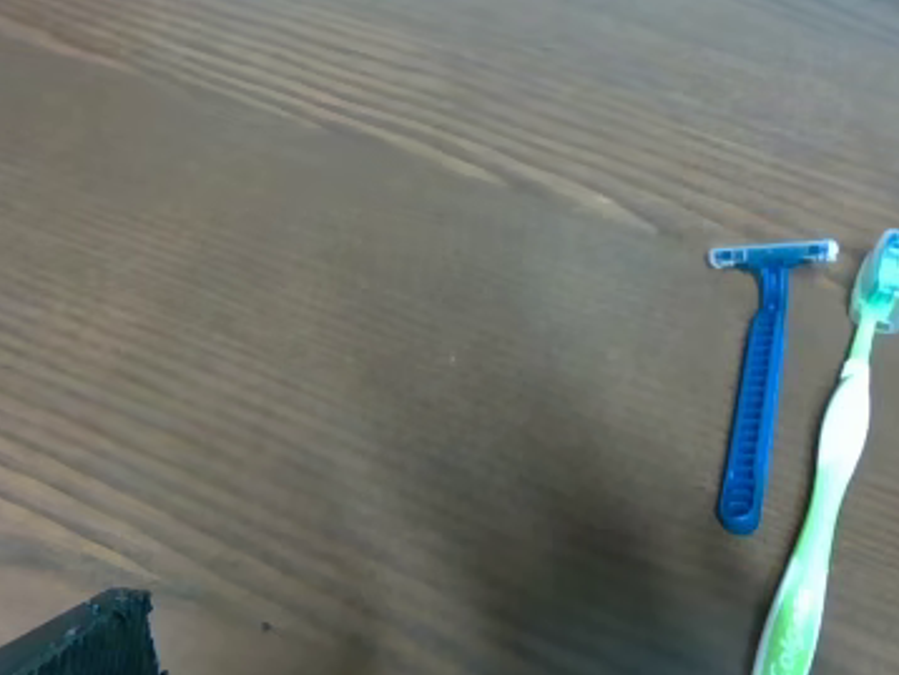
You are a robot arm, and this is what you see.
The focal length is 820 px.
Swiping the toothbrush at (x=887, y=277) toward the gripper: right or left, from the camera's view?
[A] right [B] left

[B]

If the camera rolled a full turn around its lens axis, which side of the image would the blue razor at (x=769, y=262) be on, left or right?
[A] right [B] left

[A]

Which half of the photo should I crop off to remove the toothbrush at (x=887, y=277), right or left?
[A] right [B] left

[A]

